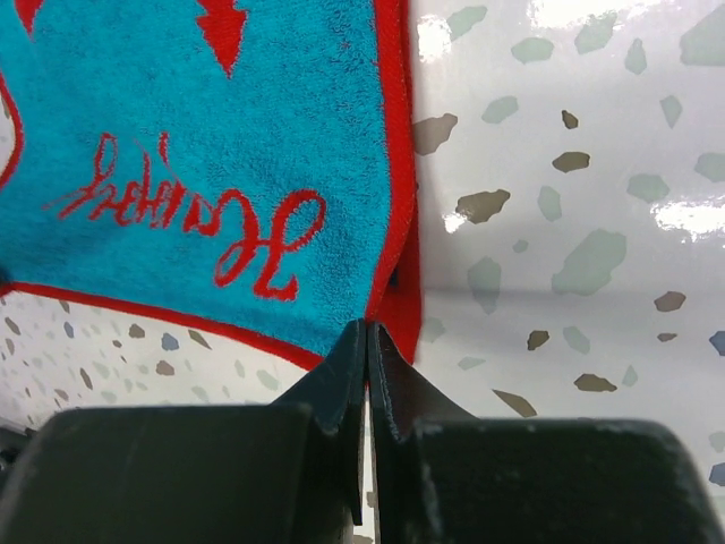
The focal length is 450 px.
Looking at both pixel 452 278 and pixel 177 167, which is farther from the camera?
pixel 177 167

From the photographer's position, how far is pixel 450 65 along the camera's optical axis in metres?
0.143

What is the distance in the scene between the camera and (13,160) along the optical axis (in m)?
0.277

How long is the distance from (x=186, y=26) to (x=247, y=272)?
0.107 meters

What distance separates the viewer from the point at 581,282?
0.149 m

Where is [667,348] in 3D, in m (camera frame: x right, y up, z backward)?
(0.097, -0.023, -0.144)

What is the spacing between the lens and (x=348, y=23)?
0.494 ft

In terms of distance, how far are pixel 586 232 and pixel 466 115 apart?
0.055m

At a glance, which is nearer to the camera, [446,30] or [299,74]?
[446,30]

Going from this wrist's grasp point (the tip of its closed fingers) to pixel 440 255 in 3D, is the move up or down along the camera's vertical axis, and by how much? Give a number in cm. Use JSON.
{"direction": "up", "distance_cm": 2.7}

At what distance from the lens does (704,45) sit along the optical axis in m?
0.113

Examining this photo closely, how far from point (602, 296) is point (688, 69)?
6.9cm

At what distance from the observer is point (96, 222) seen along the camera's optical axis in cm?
25.0

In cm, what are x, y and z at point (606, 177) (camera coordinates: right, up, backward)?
(7.1, 3.1, -13.4)

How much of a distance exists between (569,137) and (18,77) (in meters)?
0.289

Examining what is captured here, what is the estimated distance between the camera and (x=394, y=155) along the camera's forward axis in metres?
0.160

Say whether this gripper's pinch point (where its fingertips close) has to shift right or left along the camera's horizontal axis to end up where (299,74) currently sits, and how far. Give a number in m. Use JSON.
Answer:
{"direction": "left", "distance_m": 0.025}

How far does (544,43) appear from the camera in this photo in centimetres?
12.9

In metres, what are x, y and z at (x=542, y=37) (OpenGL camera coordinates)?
(0.050, 0.070, -0.128)

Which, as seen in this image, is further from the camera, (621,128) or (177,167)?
(177,167)

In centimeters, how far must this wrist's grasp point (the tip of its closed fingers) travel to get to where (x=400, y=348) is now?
4.4

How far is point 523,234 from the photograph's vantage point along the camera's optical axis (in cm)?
15.2

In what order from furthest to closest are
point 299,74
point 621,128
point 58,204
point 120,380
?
point 120,380 → point 58,204 → point 299,74 → point 621,128

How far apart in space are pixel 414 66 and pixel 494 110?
0.031 meters

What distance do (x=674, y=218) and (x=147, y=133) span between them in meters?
0.220

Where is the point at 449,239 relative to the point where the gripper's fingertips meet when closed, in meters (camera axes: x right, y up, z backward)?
(0.030, 0.032, -0.016)

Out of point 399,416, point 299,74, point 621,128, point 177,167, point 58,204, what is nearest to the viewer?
point 399,416
